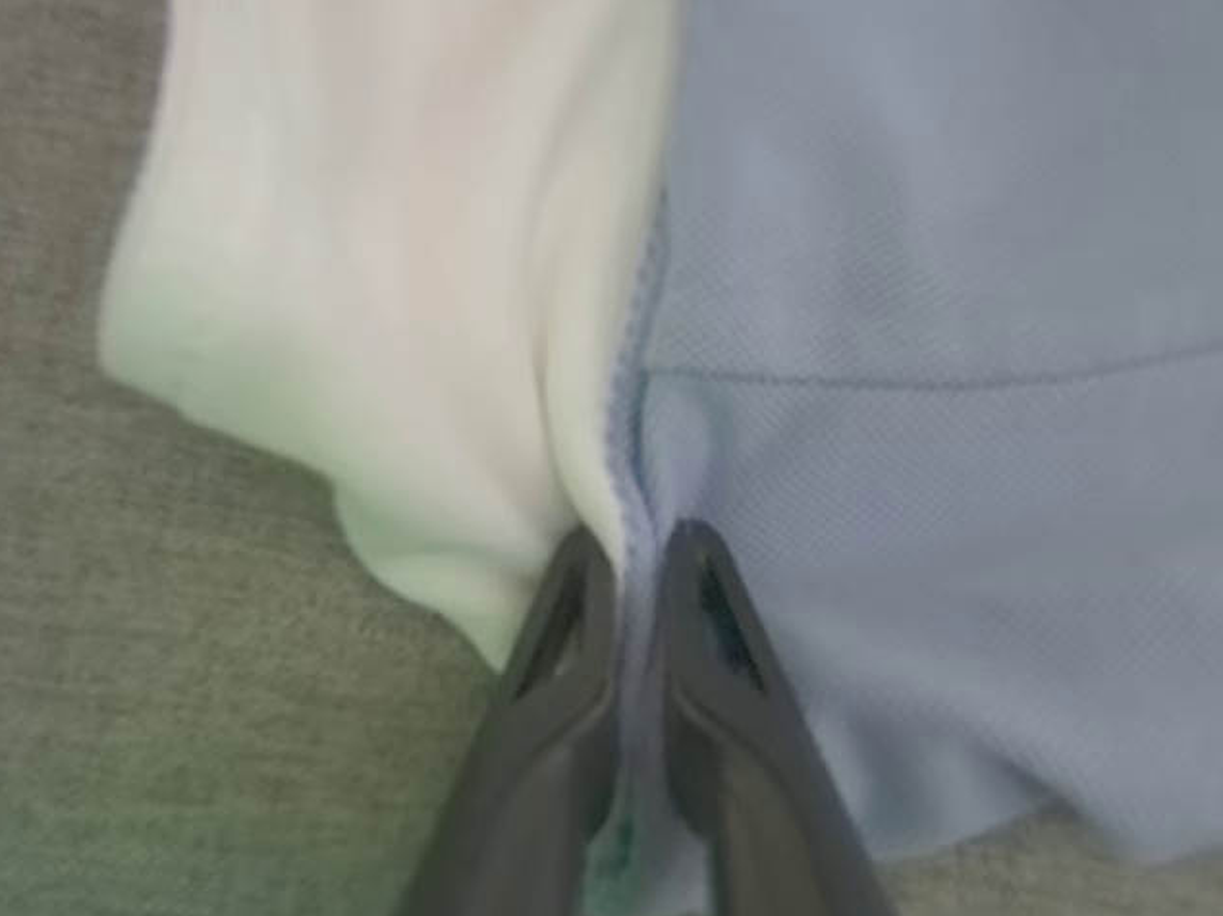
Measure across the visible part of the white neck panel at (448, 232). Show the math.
Physical size ≈ 5.2 cm
Opposite edges: (129, 201), (642, 252)
Size in the image = √((642 - 129)² + (252 - 201)²) = 516 px
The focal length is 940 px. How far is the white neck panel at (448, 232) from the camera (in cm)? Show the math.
Depth = focal length · physical size / size in the image = 940 · 5.2 / 516 = 9.5 cm
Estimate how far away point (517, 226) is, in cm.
9.9
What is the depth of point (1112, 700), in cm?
9.9
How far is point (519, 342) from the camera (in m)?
0.097
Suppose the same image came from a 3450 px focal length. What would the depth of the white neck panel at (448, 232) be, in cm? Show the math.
Depth = focal length · physical size / size in the image = 3450 · 5.2 / 516 = 34.8 cm
